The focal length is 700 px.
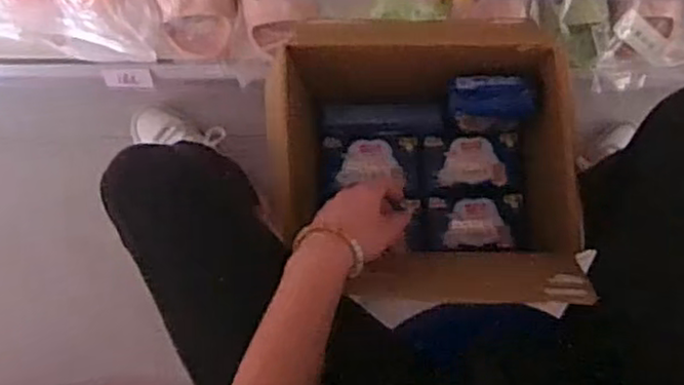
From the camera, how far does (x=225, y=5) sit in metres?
1.03

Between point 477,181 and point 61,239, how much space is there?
3.217ft

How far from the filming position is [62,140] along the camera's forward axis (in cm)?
152.7

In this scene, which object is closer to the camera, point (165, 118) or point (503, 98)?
point (503, 98)

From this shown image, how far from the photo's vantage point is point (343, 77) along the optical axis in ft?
3.15

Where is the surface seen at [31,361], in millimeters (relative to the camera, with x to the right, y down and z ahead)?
(-643, 355, 1576)

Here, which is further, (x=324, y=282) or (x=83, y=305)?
(x=83, y=305)

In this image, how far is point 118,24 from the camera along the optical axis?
3.423 ft

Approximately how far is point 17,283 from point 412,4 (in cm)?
105.2

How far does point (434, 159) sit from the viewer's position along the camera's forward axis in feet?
3.18

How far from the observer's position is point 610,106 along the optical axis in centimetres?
103.1

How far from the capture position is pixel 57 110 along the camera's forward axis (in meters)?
1.50

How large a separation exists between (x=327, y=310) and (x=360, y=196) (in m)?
0.12

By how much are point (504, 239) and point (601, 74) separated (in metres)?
0.30

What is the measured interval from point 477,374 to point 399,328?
87mm

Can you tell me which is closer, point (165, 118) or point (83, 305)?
point (165, 118)

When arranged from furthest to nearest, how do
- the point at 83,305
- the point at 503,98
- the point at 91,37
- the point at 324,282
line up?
the point at 83,305 > the point at 91,37 > the point at 503,98 > the point at 324,282

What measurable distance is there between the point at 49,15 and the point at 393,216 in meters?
0.67

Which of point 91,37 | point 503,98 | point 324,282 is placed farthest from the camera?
point 91,37

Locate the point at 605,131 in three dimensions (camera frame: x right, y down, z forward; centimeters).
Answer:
(41.7, -9.5, 104.7)

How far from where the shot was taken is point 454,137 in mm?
967

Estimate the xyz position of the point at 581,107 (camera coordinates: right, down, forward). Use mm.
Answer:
(374, -132, 1033)

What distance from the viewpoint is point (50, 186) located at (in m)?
1.54
